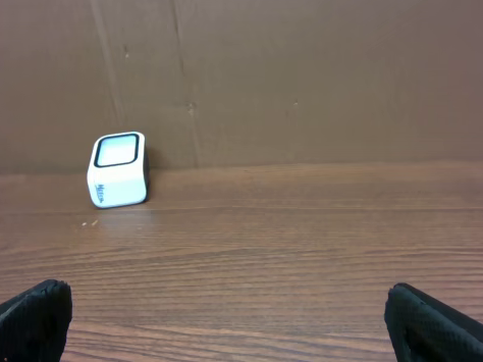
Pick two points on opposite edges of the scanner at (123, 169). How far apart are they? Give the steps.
True span ≈ 9.5 cm
Endpoints: (87, 171), (146, 168)
Apparent span = √((146 - 87)² + (171 - 168)²) = 59 px
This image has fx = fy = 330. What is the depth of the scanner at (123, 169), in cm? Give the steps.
Depth = focal length · true span / apparent span = 330 · 9.5 / 59 = 53.1 cm
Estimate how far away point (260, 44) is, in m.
0.545
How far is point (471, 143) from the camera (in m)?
0.560
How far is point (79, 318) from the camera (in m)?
0.334
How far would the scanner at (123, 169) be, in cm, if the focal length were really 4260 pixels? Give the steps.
Depth = focal length · true span / apparent span = 4260 · 9.5 / 59 = 685.9 cm
